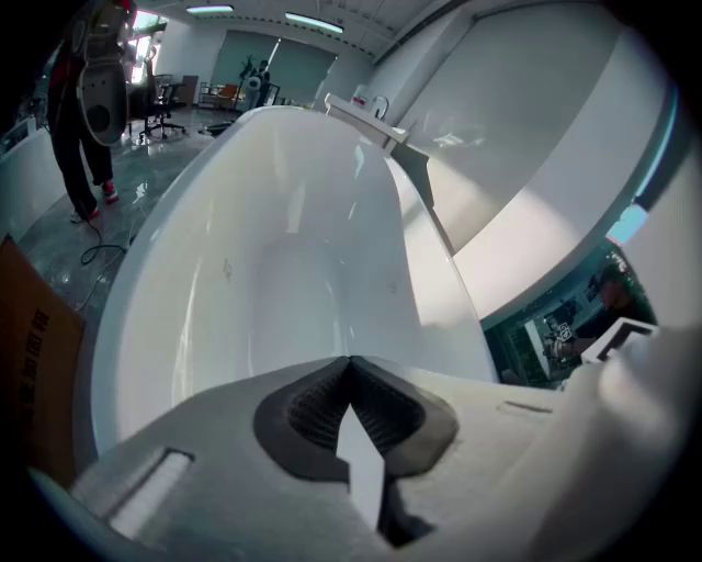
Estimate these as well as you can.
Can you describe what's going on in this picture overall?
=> A gripper with dark ridged fingertips is held over a glossy white bathtub in a bright indoor room. Someone in dark trousers stands on the shiny floor to the left, with office chairs and windows further back. On the right, a mirror-like surface reflects part of the scene.
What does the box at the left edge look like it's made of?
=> It looks like it's made of brown cardboard.
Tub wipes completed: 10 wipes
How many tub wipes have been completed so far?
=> 10 wipes
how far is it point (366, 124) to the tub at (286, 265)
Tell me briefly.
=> Close to 90.3 centimeters.
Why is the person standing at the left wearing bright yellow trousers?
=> The trousers are black, not yellow.
